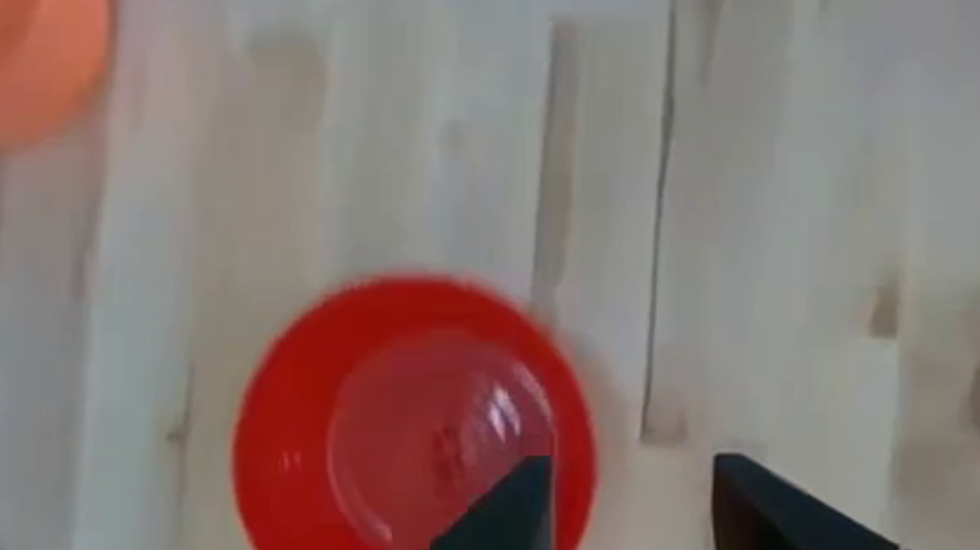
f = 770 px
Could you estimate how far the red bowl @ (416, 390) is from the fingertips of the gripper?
Distance from the fingertips to the red bowl @ (416, 390): 19.0 cm.
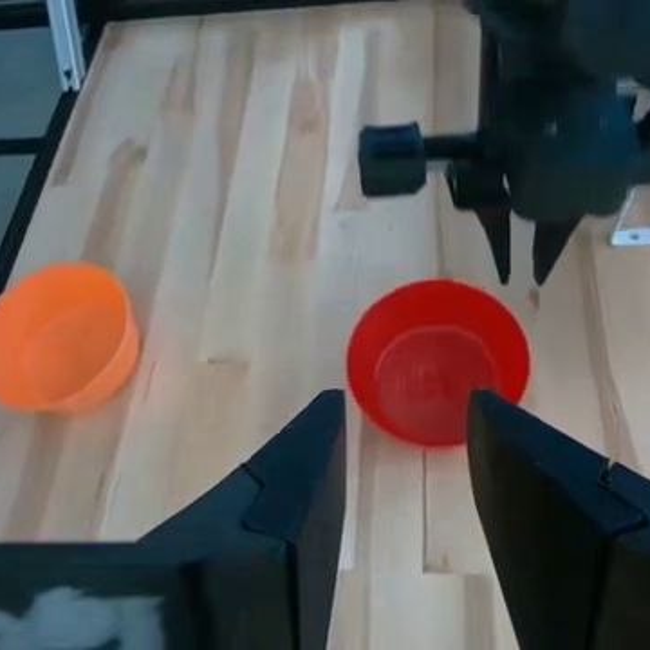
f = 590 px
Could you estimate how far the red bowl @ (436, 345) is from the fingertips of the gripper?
Distance from the fingertips to the red bowl @ (436, 345): 32.8 cm.
